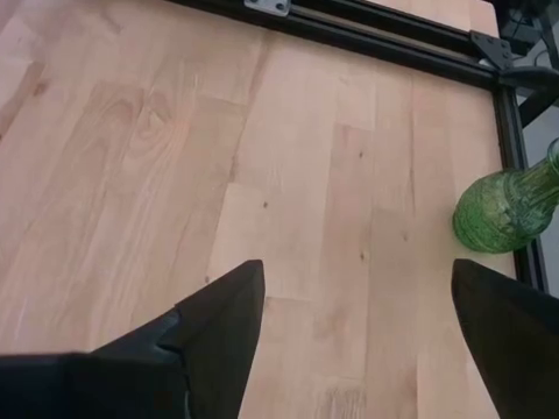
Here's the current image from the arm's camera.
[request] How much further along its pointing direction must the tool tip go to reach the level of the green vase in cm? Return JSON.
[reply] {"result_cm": 21}
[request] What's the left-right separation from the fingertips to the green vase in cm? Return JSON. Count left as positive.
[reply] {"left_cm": -15}
